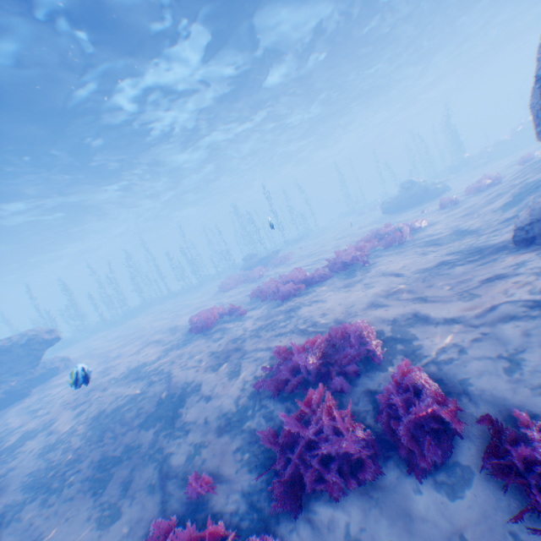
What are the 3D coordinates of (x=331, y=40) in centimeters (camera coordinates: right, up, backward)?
(410, 1542, -1811)

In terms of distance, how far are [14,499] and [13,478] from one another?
85 centimetres

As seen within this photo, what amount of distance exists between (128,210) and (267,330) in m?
35.0

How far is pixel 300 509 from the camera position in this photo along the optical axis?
3.61 meters

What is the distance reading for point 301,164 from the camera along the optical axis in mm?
55844

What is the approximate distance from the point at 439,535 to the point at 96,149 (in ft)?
79.1

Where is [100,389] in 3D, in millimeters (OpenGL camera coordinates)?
(-6031, -4205, -9578)

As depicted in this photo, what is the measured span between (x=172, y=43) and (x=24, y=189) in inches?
636

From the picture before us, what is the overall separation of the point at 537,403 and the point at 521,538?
1.34 meters

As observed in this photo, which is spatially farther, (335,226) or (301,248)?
(335,226)

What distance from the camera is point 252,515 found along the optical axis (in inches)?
151

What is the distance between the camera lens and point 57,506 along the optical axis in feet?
16.7

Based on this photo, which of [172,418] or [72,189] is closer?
[172,418]

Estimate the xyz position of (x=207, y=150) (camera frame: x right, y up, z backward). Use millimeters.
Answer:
(-6402, 12246, -27500)

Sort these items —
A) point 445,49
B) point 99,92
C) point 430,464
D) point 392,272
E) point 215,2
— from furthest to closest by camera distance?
1. point 445,49
2. point 99,92
3. point 215,2
4. point 392,272
5. point 430,464

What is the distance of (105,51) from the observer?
11.9 m

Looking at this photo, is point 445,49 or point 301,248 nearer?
point 301,248

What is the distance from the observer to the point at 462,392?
369cm

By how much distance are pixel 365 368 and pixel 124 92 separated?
18.0 m

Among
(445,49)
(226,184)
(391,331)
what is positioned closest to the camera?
(391,331)

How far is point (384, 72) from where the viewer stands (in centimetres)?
2717

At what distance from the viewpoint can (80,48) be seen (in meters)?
11.3

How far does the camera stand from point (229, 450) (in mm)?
4828
